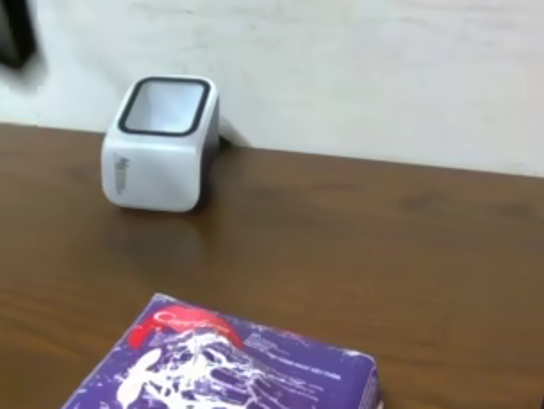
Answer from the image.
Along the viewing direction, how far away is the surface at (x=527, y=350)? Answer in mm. 354mm
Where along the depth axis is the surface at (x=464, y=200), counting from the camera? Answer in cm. 52.1cm
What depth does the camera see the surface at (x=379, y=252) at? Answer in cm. 44.5cm
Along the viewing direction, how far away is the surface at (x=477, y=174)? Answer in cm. 57.0cm
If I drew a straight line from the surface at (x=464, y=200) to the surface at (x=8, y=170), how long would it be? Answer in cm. 43.1cm
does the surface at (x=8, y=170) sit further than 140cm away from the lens no
